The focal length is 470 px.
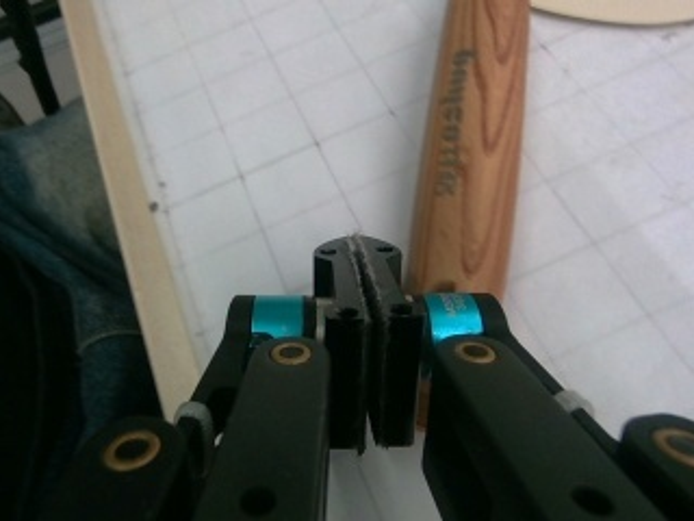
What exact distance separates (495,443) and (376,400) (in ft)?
0.091

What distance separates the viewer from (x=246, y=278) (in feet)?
0.396

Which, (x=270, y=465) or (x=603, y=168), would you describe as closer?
(x=270, y=465)

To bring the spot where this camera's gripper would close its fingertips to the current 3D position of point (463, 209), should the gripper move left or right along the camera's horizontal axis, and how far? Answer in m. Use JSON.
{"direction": "right", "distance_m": 0.027}

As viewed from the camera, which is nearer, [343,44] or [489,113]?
[489,113]

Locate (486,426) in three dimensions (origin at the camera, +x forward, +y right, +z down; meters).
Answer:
(0.058, 0.016, 0.020)

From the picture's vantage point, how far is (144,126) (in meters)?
0.144

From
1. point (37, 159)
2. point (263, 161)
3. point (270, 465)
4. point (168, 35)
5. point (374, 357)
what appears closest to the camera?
point (270, 465)

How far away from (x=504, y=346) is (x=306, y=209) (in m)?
0.069

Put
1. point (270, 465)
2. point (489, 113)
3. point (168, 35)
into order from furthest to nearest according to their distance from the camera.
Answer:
point (168, 35)
point (489, 113)
point (270, 465)

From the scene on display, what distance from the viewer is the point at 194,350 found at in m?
0.115

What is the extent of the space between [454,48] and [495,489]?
0.337 feet

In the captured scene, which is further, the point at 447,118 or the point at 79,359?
the point at 79,359

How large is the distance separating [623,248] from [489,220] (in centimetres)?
3.4

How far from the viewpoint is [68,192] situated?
0.240m

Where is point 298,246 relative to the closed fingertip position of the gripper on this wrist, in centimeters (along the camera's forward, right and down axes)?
(1.0, -1.1, -1.0)

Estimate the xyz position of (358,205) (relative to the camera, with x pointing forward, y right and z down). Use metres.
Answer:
(0.126, 0.003, -0.015)

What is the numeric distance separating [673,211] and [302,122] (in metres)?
0.097

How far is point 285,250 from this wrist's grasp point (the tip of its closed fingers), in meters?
0.020

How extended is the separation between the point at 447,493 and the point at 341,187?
8.1cm

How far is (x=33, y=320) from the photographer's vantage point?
205 millimetres

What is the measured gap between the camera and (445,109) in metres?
0.115

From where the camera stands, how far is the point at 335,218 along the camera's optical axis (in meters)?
0.125

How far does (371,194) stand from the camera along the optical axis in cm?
12.7

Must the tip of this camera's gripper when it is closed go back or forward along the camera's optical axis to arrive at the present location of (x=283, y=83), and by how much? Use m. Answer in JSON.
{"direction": "forward", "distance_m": 0.033}

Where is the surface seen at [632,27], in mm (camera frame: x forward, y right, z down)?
(141, 81, -66)

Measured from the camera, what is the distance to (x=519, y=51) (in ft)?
0.390
